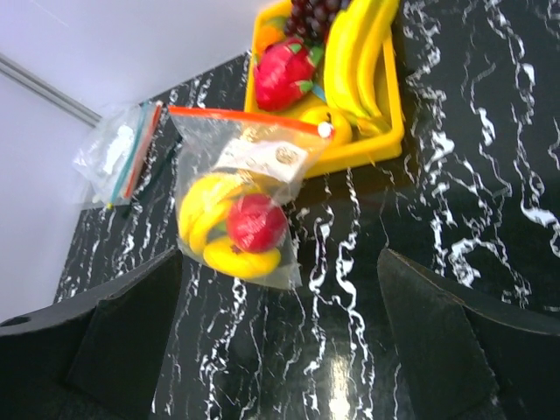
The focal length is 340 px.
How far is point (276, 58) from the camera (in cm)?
52.8
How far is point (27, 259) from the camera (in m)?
0.79
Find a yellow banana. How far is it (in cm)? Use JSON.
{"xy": [216, 214], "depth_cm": 45.1}
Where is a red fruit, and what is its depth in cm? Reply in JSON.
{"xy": [257, 222], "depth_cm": 41.3}
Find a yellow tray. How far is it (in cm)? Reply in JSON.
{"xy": [364, 150], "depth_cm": 42.8}
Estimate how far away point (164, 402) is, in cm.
51.5
